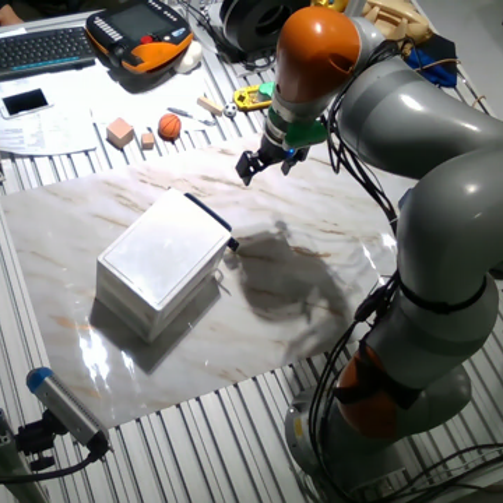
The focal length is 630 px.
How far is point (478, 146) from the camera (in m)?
0.783
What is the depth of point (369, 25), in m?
1.009
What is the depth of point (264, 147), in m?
1.225
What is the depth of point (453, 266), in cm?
73.4
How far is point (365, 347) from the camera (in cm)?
95.9
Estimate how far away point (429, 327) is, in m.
0.847
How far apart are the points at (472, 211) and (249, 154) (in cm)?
58.6
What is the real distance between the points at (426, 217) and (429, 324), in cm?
18.9
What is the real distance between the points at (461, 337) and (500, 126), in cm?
27.5
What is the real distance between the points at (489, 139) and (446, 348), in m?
0.281
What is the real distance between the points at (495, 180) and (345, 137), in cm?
24.8
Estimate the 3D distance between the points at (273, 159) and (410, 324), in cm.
48.8
